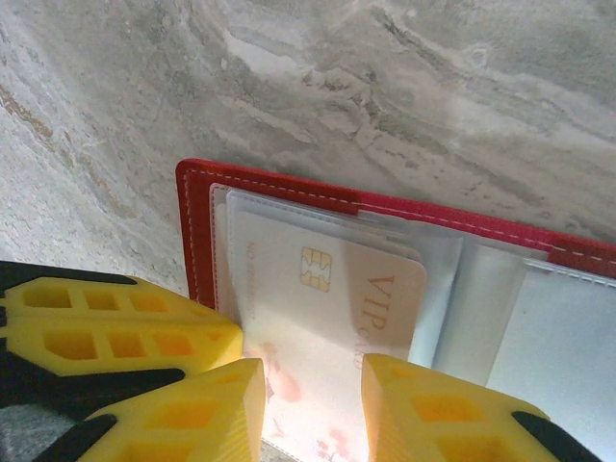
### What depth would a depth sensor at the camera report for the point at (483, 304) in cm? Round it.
8

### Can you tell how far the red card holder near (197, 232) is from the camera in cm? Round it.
12

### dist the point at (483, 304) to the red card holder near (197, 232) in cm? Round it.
9

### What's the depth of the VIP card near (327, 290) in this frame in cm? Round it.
10

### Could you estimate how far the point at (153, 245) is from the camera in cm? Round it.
15

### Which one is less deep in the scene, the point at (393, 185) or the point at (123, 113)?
point at (393, 185)

